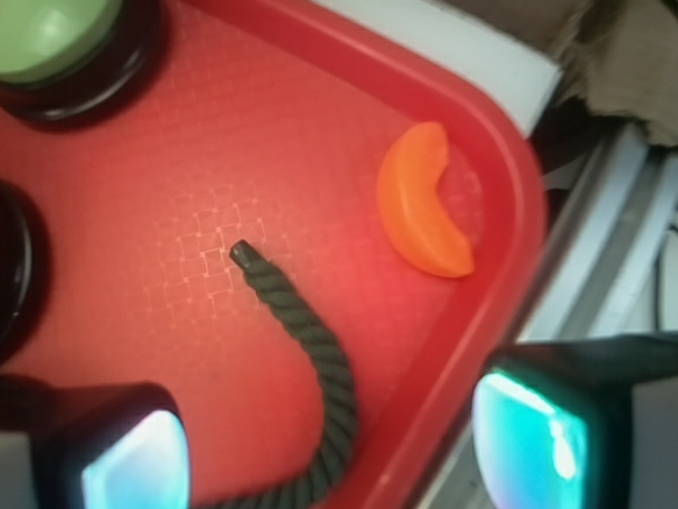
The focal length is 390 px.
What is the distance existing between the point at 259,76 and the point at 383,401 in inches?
5.66

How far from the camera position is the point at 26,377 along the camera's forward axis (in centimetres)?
14.3

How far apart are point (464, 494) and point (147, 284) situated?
0.139 m

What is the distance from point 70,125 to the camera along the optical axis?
163 mm

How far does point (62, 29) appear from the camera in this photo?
0.133m

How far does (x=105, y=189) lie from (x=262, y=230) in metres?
0.070

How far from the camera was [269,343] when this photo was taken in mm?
145

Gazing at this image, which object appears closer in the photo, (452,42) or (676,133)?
(676,133)

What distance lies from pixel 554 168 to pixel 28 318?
22.8 cm

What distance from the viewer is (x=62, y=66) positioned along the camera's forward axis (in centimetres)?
13.8

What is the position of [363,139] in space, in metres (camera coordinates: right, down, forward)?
(0.010, -0.048, 0.161)

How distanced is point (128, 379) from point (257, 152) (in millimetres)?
104

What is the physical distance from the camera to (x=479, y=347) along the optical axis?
0.424 feet

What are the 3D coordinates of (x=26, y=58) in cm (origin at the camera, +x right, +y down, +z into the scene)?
(-11.8, -7.4, 13.2)

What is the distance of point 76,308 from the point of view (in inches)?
5.82

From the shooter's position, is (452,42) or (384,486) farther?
(452,42)

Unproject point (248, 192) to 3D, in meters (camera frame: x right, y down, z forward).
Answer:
(-0.037, -0.025, 0.157)

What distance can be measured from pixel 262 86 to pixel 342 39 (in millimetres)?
39

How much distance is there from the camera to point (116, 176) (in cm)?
15.8

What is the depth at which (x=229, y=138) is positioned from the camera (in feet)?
0.528

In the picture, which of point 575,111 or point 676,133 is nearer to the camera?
point 676,133
